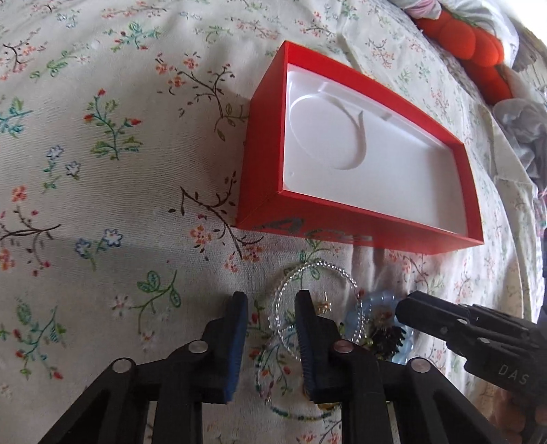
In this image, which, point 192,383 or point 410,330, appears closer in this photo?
point 192,383

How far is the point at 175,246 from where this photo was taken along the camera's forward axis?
11.3 cm

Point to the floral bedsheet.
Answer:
[102,170]

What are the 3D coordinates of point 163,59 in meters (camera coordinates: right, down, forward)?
(-0.074, -0.115, 0.129)

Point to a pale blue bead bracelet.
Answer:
(370, 307)

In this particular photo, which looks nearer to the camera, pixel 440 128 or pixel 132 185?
pixel 132 185

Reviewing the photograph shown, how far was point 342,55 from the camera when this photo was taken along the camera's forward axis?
0.23m

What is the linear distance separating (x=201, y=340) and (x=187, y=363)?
0.01 m

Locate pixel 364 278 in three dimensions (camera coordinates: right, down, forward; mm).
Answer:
(63, 34, 166)

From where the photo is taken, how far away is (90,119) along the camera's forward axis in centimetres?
10.3

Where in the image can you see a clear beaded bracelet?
(316, 301)

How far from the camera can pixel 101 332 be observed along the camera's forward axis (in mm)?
88

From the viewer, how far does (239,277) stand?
0.13 metres

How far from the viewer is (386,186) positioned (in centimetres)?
14.1

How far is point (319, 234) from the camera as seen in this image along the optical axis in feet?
0.46

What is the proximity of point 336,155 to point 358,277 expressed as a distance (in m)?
0.08

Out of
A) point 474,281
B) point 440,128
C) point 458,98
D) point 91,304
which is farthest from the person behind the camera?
point 458,98

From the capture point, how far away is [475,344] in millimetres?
94

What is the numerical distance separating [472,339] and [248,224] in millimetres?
141

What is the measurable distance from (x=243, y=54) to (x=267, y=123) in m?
0.10
